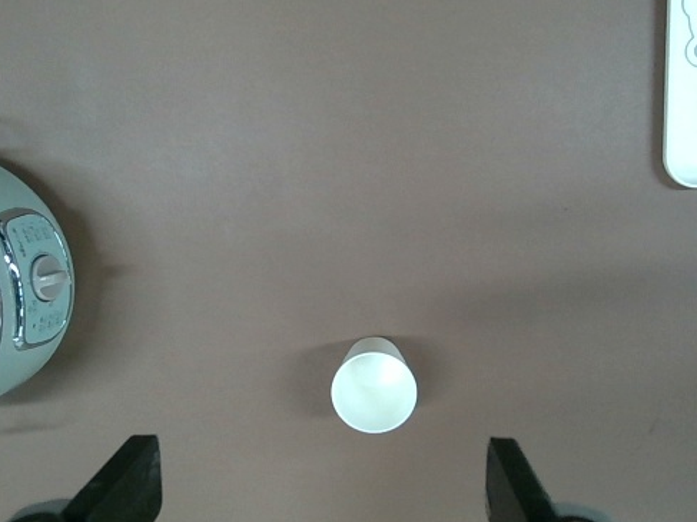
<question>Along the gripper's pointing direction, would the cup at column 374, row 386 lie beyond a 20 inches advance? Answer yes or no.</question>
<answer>no</answer>
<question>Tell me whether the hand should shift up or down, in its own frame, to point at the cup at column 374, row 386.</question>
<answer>Move down.</answer>
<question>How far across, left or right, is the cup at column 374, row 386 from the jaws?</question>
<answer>About 0.024 meters to the right, I think.</answer>
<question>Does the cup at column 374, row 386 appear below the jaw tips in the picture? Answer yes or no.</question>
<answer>No.</answer>
